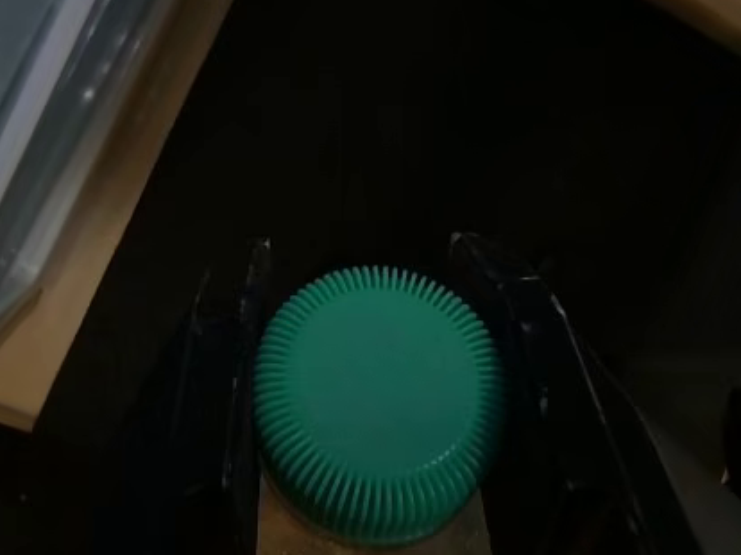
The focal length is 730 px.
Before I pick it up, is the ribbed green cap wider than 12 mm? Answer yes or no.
yes
